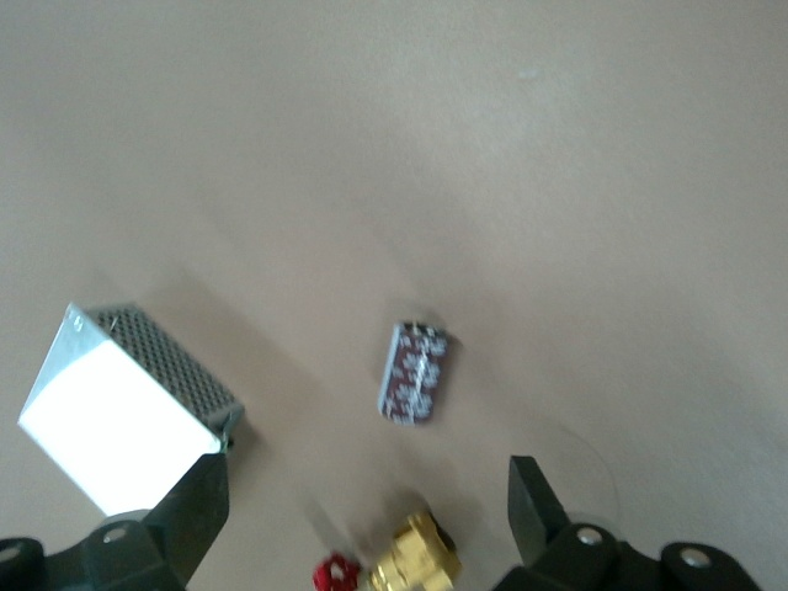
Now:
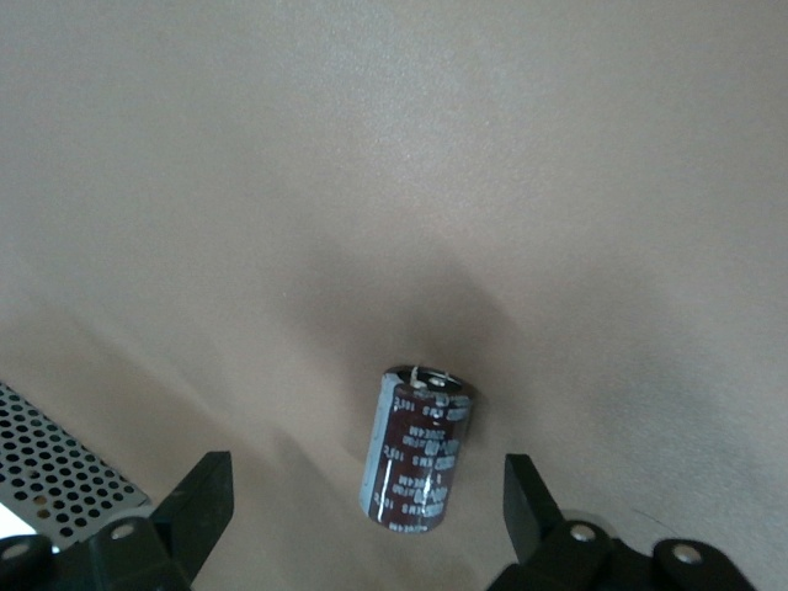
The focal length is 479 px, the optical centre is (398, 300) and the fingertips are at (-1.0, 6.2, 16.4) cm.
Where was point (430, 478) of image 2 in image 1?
[420, 390]
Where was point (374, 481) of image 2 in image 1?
[386, 390]
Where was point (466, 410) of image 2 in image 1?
[445, 349]
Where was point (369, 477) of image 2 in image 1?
[384, 387]
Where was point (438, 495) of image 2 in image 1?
[426, 404]
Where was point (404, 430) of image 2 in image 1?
[404, 357]
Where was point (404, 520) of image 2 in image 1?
[402, 416]
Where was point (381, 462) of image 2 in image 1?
[390, 377]
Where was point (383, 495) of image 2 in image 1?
[390, 398]
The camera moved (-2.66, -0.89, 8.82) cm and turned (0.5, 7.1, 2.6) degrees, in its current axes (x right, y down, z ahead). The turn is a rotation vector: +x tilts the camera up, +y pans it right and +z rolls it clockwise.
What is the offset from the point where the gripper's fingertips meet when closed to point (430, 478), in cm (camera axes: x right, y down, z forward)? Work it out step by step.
Match in image 1: (420, 390)
Lens distortion: small
Corrected for the turn = (420, 390) rotated by (-0.5, -7.1, -2.6) degrees = (365, 395)
Shift in y = 395 − 478 = -83 px
Pixels from centre = 395 − 300 = 95 px
Depth = (focal length × move down − pixels from centre × move ahead) ÷ shift = (479 × (-0.89) − 95 × 8.82) ÷ (-83) = (-426.31 − 837.9) ÷ (-83) = -1264.21 ÷ (-83) = 15.2 cm
Right of the camera = (x − centre x) × depth ÷ focal length = (430 − 398) × 15.2 ÷ 479 = 1.0 cm
Down from the camera = (y − centre y) × depth ÷ focal length = (478 − 300) × 15.2 ÷ 479 = 5.6 cm
Offset = (right, down, depth) − fingertips = (1.0, 5.6, 15.2) − (-1.0, 6.2, 16.4) = (2.0, -0.6, -1.2) cm
Between the fingers? maybe
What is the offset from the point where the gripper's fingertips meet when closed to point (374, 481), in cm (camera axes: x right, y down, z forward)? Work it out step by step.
Match in image 1: (386, 390)
Lens distortion: small
Corrected for the turn = (386, 390) rotated by (-0.5, -7.1, -2.6) degrees = (330, 397)
Shift in y = 397 − 481 = -84 px
Pixels from centre = 397 − 300 = 97 px
Depth = (focal length × move down − pixels from centre × move ahead) ÷ shift = (479 × (-0.89) − 97 × 8.82) ÷ (-84) = (-426.31 − 855.54) ÷ (-84) = -1281.85 ÷ (-84) = 15.3 cm
Right of the camera = (x − centre x) × depth ÷ focal length = (374 − 398) × 15.3 ÷ 479 = -0.8 cm
Down from the camera = (y − centre y) × depth ÷ focal length = (481 − 300) × 15.3 ÷ 479 = 5.8 cm
Offset = (right, down, depth) − fingertips = (-0.8, 5.8, 15.3) − (-1.0, 6.2, 16.4) = (0.2, -0.4, -1.1) cm
Between the fingers? yes
